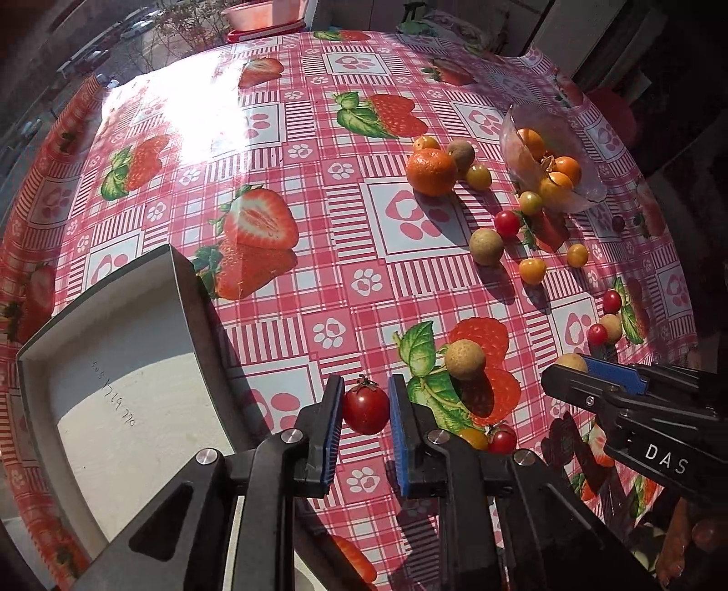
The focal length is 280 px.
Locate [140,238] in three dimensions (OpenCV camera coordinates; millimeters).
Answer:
(-180, -57, 165)

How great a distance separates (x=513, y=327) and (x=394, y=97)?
0.826ft

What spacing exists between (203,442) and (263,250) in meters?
0.130

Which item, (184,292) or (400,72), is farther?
(400,72)

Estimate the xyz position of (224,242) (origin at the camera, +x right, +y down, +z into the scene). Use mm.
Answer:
(-98, -47, 172)

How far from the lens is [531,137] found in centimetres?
20.1

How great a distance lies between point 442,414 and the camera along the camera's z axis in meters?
0.164

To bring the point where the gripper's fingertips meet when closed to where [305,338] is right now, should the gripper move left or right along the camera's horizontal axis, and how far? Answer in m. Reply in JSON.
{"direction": "left", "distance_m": 0.036}

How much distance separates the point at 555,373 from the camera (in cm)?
13.0

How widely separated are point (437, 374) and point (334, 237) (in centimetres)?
11.2

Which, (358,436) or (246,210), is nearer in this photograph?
(358,436)

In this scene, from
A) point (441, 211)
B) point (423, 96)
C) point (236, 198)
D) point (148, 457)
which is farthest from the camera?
point (423, 96)

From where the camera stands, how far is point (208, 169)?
0.610 feet

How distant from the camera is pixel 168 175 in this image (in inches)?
7.08

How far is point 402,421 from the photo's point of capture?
87 mm

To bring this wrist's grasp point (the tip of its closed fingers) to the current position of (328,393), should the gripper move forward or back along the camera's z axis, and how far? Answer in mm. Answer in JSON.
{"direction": "back", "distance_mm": 26}

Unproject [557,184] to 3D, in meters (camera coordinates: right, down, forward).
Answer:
(0.157, -0.103, 0.174)

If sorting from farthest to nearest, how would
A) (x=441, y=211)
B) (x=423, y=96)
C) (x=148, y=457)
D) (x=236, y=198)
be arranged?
1. (x=423, y=96)
2. (x=441, y=211)
3. (x=236, y=198)
4. (x=148, y=457)

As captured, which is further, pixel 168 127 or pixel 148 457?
pixel 168 127

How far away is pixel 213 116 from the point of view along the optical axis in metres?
0.201

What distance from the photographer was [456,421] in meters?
0.165

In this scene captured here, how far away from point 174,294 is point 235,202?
0.080m

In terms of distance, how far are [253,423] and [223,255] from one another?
0.364 ft

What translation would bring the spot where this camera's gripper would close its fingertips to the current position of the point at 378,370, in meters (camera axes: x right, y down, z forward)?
(0.008, 0.001, 0.036)

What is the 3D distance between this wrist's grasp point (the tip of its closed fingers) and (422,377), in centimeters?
5.2

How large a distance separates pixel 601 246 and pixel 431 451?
30.8cm

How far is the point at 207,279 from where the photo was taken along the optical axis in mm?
166
